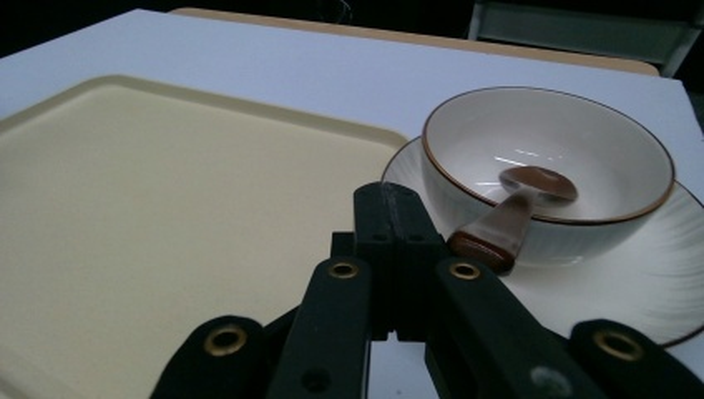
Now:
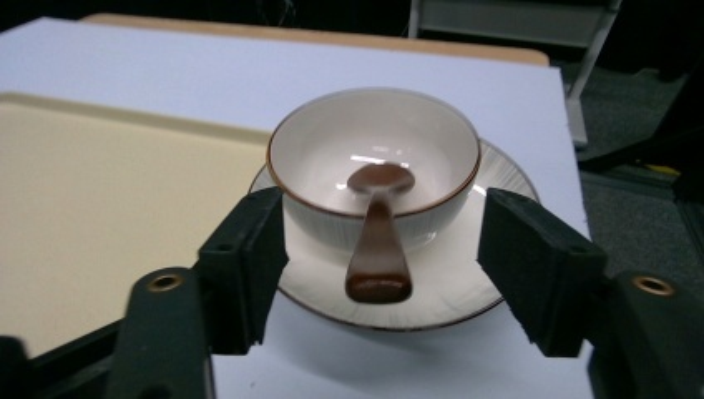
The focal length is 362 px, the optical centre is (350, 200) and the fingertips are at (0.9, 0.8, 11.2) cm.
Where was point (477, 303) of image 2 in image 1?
[666, 330]
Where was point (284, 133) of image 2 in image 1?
[439, 119]
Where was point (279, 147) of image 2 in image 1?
[435, 132]
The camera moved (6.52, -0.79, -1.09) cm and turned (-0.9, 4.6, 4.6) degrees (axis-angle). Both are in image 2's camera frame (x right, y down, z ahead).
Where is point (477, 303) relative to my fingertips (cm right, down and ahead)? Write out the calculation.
In image 1: (666, 330)
Lens distortion: small
Without the rotation = (666, 330) rotated by (0.9, -4.6, -4.6) degrees = (625, 293)
Parallax in x = 625 - 477 = 148 px
Pixels from centre = 625 - 350 = 275 px
Depth = (focal length * move right - pixels from centre * move ahead) / parallax = (362 * 6.52 - 275 * (-1.09)) / 148 = (2360.24 - (-299.75)) / 148 = 2659.99 / 148 = 18.0 cm
Right of the camera = (x - centre x) * depth / focal length = (477 - 350) * 18.0 / 362 = 6.3 cm
Down from the camera = (y - centre y) * depth / focal length = (303 - 200) * 18.0 / 362 = 5.1 cm
From the fingertips = (right, down, depth) - fingertips = (6.3, 5.1, 18.0) - (0.9, 0.8, 11.2) = (5.4, 4.3, 6.8) cm
If I closed now, would that point be between the fingertips? no
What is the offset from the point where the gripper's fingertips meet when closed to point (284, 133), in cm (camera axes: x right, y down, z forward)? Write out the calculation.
In image 1: (439, 119)
Lens distortion: small
Without the rotation = (439, 119) rotated by (0.9, -4.6, -4.6) degrees = (402, 109)
Parallax in x = 402 - 284 = 118 px
Pixels from centre = 402 - 350 = 52 px
Depth = (focal length * move right - pixels from centre * move ahead) / parallax = (362 * 6.52 - 52 * (-1.09)) / 118 = (2360.24 - (-56.68)) / 118 = 2416.92 / 118 = 20.5 cm
Right of the camera = (x - centre x) * depth / focal length = (284 - 350) * 20.5 / 362 = -3.7 cm
Down from the camera = (y - centre y) * depth / focal length = (133 - 200) * 20.5 / 362 = -3.8 cm
From the fingertips = (right, down, depth) - fingertips = (-3.7, -3.8, 20.5) - (0.9, 0.8, 11.2) = (-4.6, -4.6, 9.3) cm
If I closed now, would that point be between the fingertips? no
